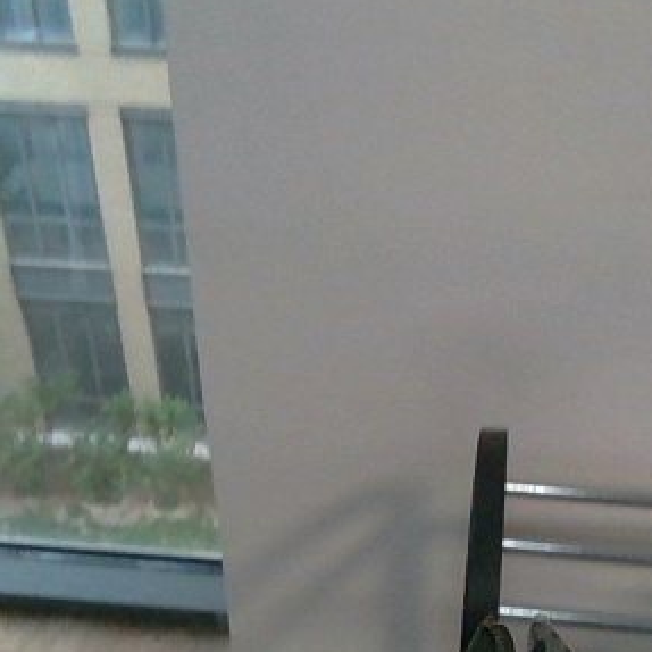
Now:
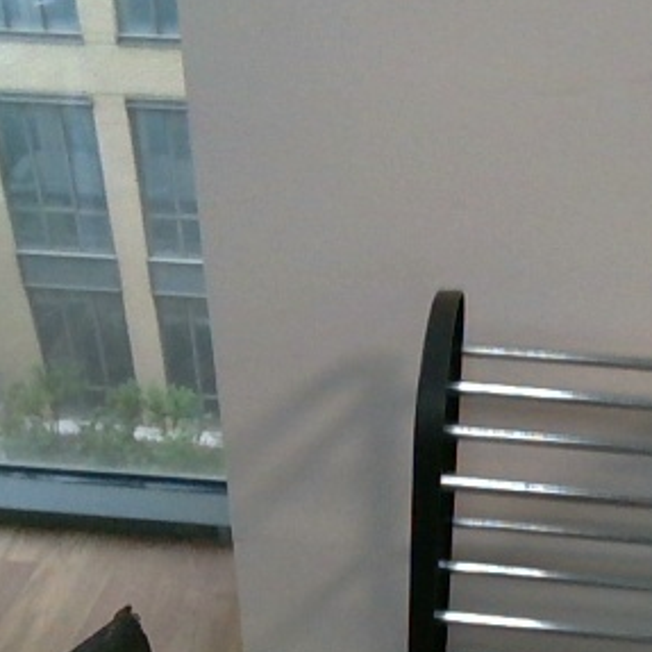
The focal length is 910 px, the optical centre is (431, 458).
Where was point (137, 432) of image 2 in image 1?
[131, 444]
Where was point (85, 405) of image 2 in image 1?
[78, 416]
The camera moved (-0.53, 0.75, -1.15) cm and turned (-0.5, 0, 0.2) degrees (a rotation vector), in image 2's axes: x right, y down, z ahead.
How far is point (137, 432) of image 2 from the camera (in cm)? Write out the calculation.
Match in image 1: (131, 444)
Lens distortion: small
Corrected for the turn = (131, 444) rotated by (0.5, 0, -0.2) degrees = (131, 437)
Shift in x = 131 - 137 = -6 px, too small to triangulate
Depth by eye ≈ 131.7 cm
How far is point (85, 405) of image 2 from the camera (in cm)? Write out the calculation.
Match in image 1: (78, 416)
Lens distortion: small
Corrected for the turn = (78, 416) rotated by (0.5, 0, -0.2) degrees = (78, 409)
Shift in x = 78 - 85 = -7 px, too small to triangulate
Depth by eye ≈ 129.8 cm
